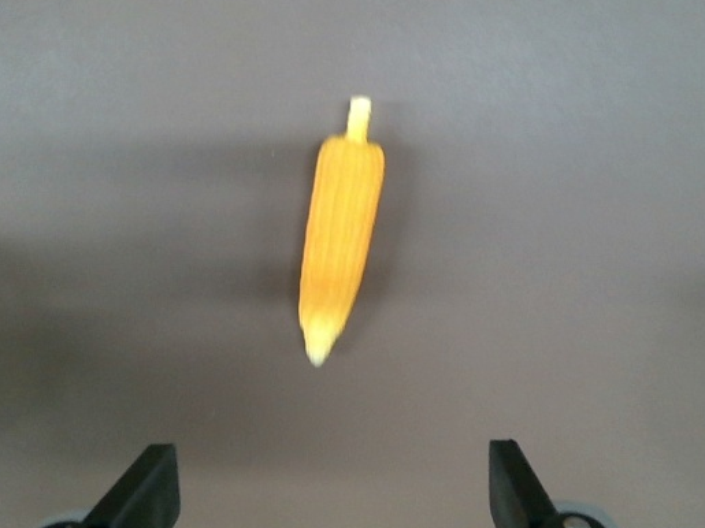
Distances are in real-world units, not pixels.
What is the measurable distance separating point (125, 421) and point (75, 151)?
0.246 meters

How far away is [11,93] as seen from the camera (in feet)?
1.378

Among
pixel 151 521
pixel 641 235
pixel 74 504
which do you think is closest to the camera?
pixel 151 521

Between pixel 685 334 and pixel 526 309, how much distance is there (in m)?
0.130

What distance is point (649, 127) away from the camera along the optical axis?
37.8 cm

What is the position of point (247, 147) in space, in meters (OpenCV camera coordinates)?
(-0.082, -0.091, 0.413)

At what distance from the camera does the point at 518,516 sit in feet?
0.394

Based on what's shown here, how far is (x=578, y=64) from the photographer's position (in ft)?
1.218

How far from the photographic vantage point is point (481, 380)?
17.63 inches

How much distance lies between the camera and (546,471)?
46.5 centimetres

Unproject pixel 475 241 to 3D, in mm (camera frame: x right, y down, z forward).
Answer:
(97, -18, 415)

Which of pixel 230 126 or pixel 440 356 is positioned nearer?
pixel 230 126

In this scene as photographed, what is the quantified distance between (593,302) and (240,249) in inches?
11.39

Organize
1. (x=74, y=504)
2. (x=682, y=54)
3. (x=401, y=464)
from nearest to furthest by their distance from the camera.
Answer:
(x=682, y=54) < (x=401, y=464) < (x=74, y=504)

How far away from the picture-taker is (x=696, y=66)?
0.363 m

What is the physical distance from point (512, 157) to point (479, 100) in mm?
50

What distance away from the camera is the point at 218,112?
40.8cm

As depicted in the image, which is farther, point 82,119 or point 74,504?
point 74,504

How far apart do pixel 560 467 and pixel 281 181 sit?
346 mm

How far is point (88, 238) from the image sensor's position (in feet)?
1.469

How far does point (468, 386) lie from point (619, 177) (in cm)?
20.7

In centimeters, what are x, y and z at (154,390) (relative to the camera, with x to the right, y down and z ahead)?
(-17.8, 11.4, 48.3)
